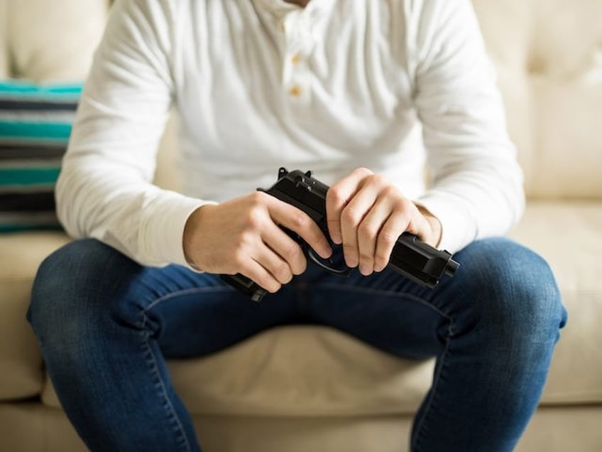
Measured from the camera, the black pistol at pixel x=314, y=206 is 120.2 centimetres away.
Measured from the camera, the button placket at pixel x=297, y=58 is 137.5 centimetres away.
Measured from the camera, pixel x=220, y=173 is 142.6 centimetres away.
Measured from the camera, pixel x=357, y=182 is 120.0 centimetres away.
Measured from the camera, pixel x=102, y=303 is 124.8 centimetres away.
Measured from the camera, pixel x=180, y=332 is 133.5 centimetres away.
